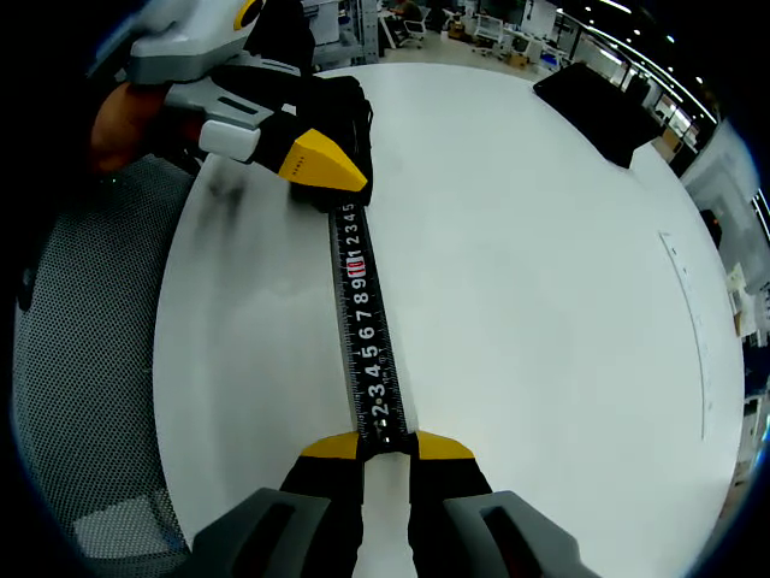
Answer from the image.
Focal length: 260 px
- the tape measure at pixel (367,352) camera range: 0.123 meters.
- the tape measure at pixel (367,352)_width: 0.024 meters.
